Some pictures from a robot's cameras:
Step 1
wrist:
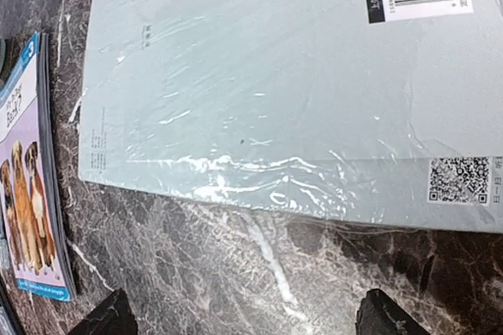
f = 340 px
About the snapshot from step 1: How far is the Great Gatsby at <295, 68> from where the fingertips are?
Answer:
3.2 inches
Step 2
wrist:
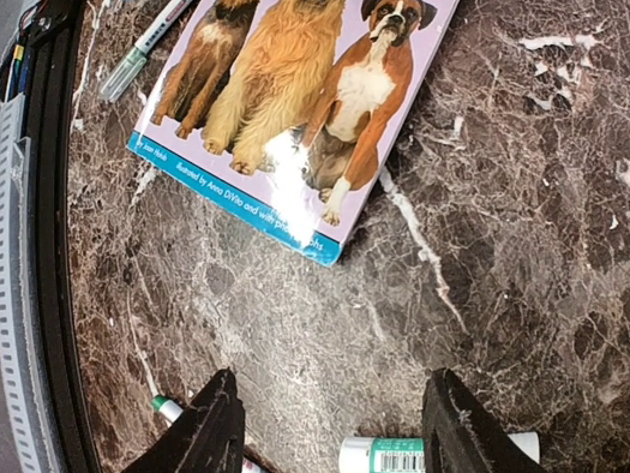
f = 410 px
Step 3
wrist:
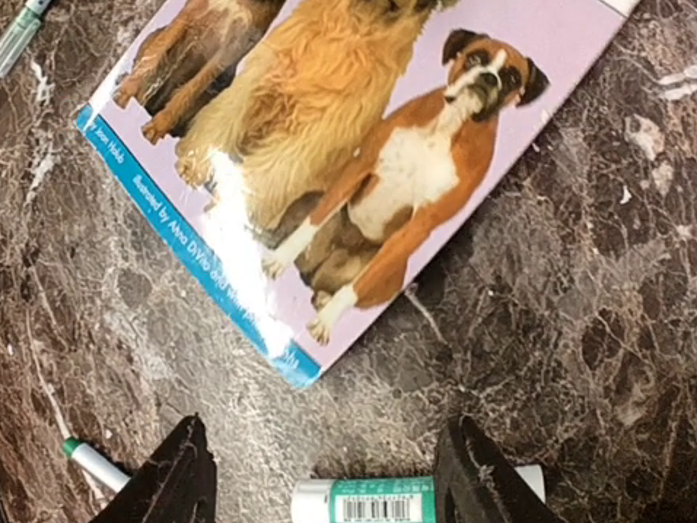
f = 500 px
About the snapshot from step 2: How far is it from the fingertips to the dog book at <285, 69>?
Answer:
6.1 inches
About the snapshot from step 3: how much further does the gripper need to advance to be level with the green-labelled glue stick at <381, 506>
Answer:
0.8 inches
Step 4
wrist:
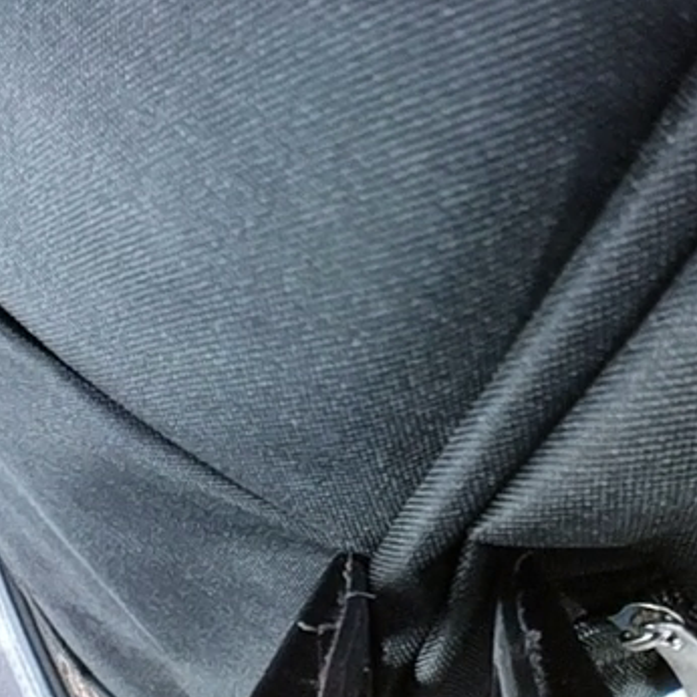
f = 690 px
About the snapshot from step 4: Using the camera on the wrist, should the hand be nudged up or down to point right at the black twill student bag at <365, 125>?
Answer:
Up
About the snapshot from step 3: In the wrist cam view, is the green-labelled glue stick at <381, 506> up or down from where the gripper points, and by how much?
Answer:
Down 2.4 inches
